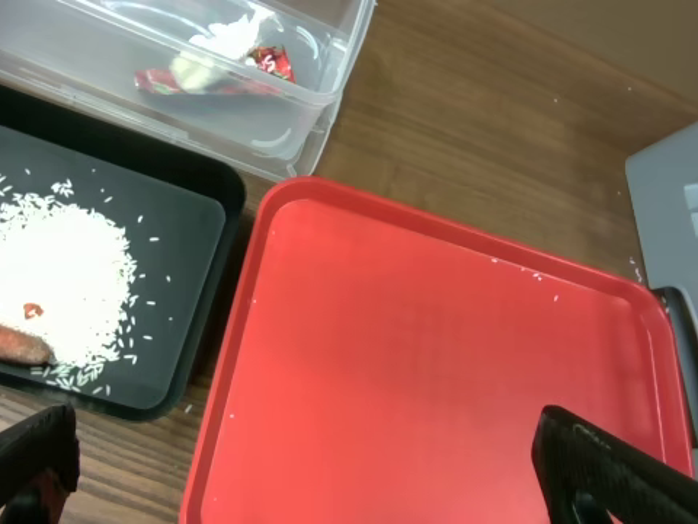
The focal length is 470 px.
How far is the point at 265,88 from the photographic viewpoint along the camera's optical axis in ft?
1.006

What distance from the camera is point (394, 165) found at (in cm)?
44.4

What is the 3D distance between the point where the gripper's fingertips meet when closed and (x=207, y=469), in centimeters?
24.1

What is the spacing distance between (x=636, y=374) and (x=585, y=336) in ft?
0.195

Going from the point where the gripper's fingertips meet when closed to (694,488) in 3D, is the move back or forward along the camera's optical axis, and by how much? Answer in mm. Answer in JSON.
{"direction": "back", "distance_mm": 28}

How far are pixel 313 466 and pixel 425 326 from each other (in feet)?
0.463

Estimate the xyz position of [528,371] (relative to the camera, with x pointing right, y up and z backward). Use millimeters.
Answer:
(151, -93, -412)

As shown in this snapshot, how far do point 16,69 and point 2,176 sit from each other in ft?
0.311

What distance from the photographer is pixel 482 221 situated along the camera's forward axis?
45.5 centimetres

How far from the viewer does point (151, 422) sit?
0.982 ft

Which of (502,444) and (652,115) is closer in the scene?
(502,444)

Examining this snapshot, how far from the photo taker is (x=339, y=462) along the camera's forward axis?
1.090 ft

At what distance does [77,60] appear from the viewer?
361 millimetres

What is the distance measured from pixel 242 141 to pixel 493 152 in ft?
0.851

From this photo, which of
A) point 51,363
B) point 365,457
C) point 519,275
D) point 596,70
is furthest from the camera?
point 596,70

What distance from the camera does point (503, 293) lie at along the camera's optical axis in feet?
1.417

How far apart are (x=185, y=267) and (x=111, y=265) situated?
51mm

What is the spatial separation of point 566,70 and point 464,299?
35.1 cm

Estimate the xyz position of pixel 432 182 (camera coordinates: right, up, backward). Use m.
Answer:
(0.077, 0.074, -0.452)

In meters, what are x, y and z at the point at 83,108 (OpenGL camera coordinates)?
(-0.208, 0.120, -0.351)

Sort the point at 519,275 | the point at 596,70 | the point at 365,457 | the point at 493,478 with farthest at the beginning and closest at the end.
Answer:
the point at 596,70 > the point at 519,275 > the point at 493,478 > the point at 365,457

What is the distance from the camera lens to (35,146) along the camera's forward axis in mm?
330

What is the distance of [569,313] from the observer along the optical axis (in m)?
0.450

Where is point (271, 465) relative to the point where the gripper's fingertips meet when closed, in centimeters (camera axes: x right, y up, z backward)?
(-4.4, -10.3, -22.0)

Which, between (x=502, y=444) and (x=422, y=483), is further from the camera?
(x=502, y=444)

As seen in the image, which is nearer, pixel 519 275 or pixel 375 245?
pixel 375 245

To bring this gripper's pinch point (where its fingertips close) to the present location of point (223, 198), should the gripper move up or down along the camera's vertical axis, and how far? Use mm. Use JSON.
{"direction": "up", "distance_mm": 83}
